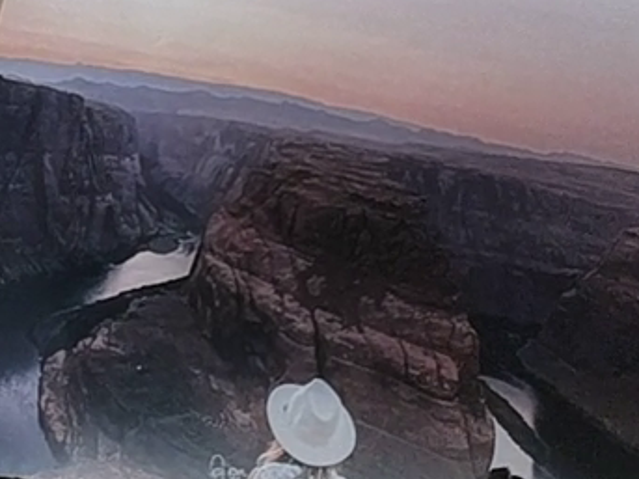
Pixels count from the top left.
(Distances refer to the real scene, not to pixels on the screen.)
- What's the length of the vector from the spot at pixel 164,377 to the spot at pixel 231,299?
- 3.1 cm
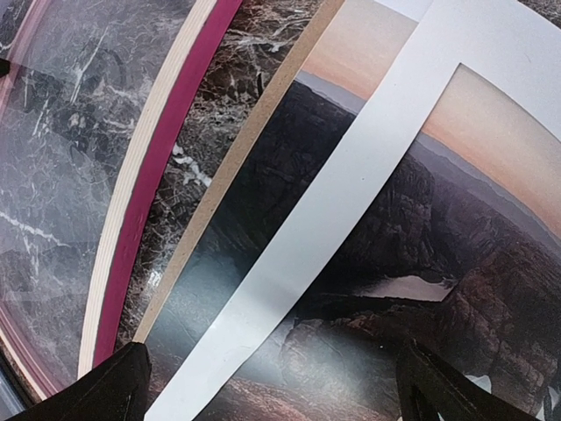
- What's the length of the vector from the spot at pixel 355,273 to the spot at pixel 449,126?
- 7.4 cm
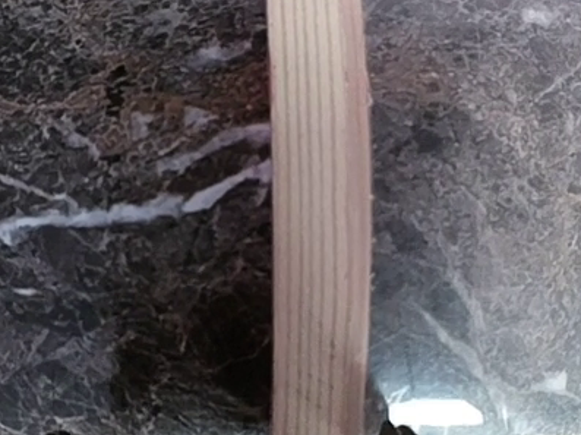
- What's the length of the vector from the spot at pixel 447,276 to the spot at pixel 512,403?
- 4.2 cm
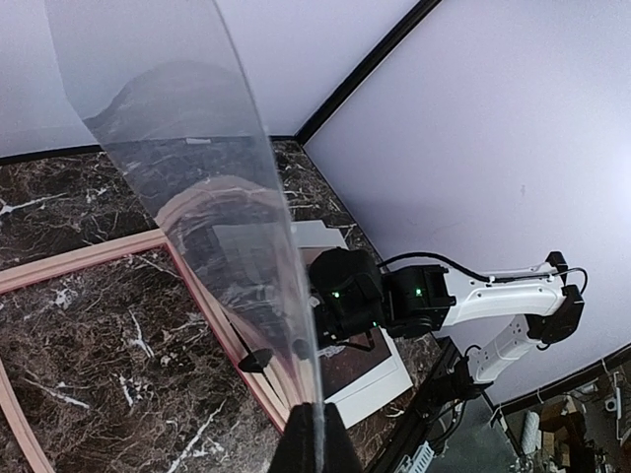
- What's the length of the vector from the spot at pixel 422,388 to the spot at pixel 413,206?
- 45.7 cm
